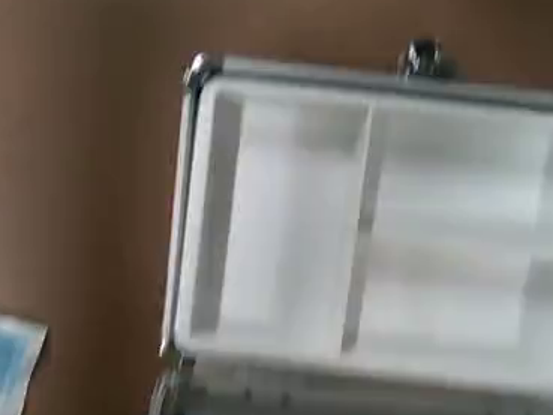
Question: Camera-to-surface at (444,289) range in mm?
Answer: 351 millimetres

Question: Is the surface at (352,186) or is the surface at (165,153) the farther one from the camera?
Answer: The surface at (165,153)

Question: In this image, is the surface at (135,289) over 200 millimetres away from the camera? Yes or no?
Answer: Yes

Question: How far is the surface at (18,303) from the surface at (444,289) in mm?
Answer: 294 millimetres

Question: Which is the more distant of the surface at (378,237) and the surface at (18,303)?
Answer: The surface at (18,303)

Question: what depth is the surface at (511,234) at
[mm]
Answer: 350 millimetres

